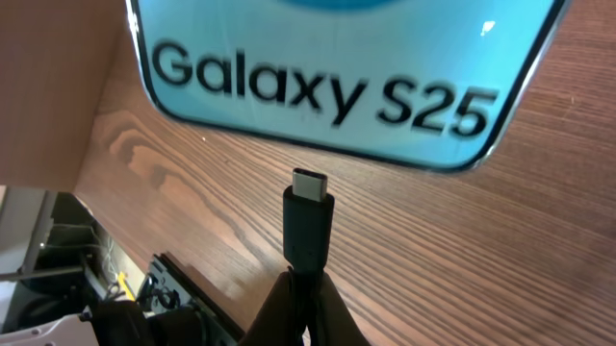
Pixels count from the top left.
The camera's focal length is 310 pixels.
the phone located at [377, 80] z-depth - 5.4 centimeters.
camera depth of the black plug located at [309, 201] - 8.2 centimeters.
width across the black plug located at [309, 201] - 1.3 centimeters.
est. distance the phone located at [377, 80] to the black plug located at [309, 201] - 3.8 centimeters.
